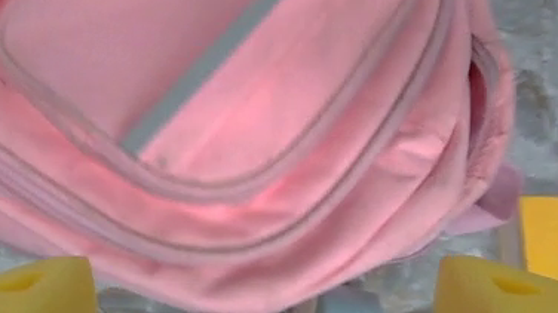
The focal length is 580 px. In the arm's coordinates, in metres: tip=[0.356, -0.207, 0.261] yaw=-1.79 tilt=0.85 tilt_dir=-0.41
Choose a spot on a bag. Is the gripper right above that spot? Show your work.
Bag: pixel (125, 6)
Going straight down, the gripper lands at: (184, 299)
Error right in the picture: about -0.035 m
Error up in the picture: about 0.124 m
Picture right, in the arm's axes = (cos(yaw), sin(yaw)) = (cos(-1.79), sin(-1.79)) = (-0.217, -0.976)
Picture up, in the arm's axes = (-sin(yaw), cos(yaw)) = (0.976, -0.217)
Move = error right * picture right + error up * picture up = -0.035 * (-0.217, -0.976) + 0.124 * (0.976, -0.217) = (0.129, 0.007) m
New position = tip + move = (0.356, -0.207) + (0.129, 0.007) = (0.485, -0.200) m
Length of the move = sqrt(0.129^2 + 0.007^2) = 0.129 m
Lined up (within 0.02 m)? 0.129 >= 0.02, so no
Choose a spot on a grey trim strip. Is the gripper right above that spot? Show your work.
Grey trim strip: pixel (201, 70)
Going straight down, the gripper lands at: (184, 299)
Error right in the picture: about 0.001 m
Error up in the picture: about 0.093 m
Picture right, in the arm's axes = (cos(yaw), sin(yaw)) = (cos(-1.79), sin(-1.79)) = (-0.217, -0.976)
Picture up, in the arm's axes = (-sin(yaw), cos(yaw)) = (0.976, -0.217)
Move = error right * picture right + error up * picture up = 0.001 * (-0.217, -0.976) + 0.093 * (0.976, -0.217) = (0.091, -0.021) m
New position = tip + move = (0.356, -0.207) + (0.091, -0.021) = (0.447, -0.228) m
Length of the move = sqrt(0.091^2 + (-0.021)^2) = 0.093 m
Lined up (within 0.02 m)? 0.093 >= 0.02, so no
